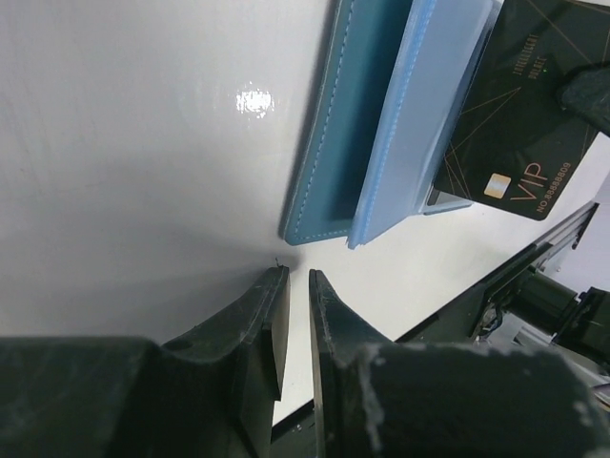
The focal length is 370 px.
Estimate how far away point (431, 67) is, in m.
0.126
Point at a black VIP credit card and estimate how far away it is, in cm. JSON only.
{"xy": [518, 147], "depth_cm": 16.2}
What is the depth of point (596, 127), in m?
0.144
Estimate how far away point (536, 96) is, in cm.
15.1
